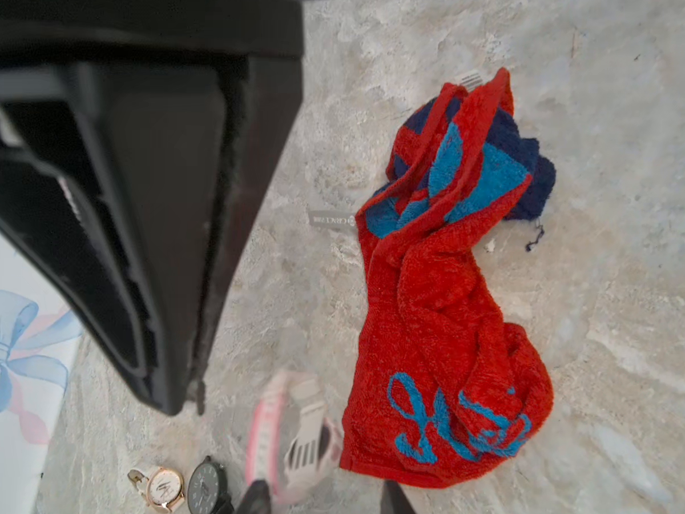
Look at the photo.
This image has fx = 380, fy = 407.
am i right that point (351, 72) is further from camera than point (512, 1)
Yes.
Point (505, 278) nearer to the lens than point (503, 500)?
No.
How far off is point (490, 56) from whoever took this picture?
31.2 centimetres.
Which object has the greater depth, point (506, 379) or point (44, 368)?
Point (44, 368).
